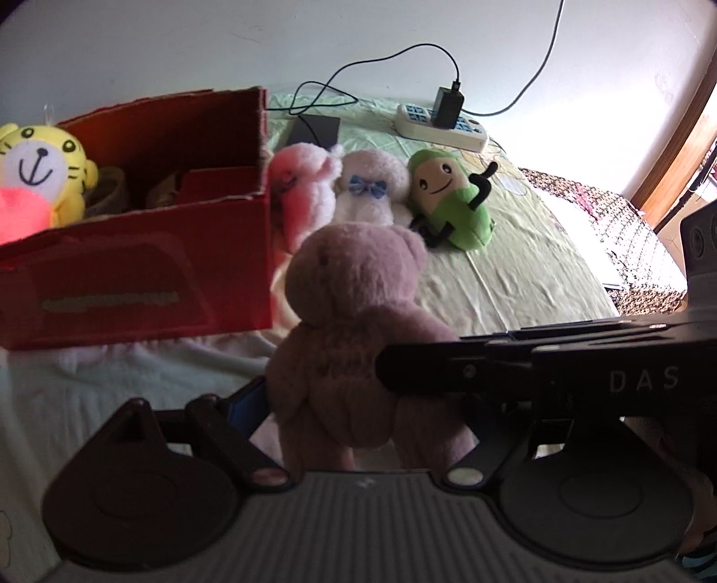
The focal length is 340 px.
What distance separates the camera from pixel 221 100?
26.1cm

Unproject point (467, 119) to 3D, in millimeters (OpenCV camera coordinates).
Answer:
(185, -338, 549)

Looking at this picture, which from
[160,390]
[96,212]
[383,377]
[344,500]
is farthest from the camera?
[96,212]

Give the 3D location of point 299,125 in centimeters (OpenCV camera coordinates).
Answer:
(-11.0, -27.0, 46.4)

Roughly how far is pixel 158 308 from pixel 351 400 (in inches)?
7.12

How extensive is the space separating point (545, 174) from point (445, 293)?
2.582 feet

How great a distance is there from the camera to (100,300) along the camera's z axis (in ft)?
0.61

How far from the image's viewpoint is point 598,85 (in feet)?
1.97

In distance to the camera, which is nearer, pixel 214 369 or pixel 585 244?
pixel 214 369

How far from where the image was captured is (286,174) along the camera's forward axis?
29.0 centimetres

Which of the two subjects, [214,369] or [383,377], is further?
[214,369]

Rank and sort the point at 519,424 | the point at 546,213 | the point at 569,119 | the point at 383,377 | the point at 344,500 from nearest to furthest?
the point at 344,500, the point at 519,424, the point at 383,377, the point at 546,213, the point at 569,119

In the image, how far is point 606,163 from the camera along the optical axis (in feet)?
2.73

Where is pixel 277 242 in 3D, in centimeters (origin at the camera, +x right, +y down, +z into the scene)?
(-8.2, -5.0, 28.8)

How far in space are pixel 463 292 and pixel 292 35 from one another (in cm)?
55.8

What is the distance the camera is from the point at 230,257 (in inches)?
7.67

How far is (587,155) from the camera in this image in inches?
31.74

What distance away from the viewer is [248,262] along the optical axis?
0.666ft

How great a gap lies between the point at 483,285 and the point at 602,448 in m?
0.29

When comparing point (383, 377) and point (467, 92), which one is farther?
point (467, 92)

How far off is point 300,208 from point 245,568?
26.8 centimetres

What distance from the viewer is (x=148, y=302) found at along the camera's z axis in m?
0.20

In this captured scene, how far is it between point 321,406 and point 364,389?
0.061ft
